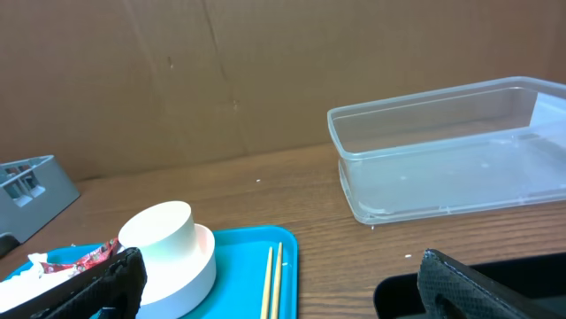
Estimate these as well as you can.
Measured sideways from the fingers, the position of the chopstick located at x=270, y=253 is 14 millimetres to the left.
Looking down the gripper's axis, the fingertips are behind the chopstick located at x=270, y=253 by 202 millimetres.
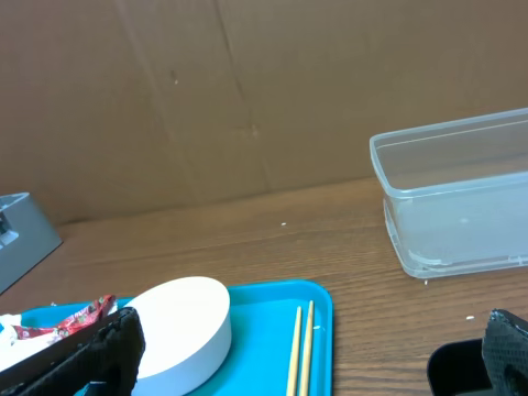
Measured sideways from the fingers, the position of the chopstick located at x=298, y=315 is 14 millimetres to the left.
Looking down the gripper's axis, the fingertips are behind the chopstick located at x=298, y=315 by 202 millimetres.
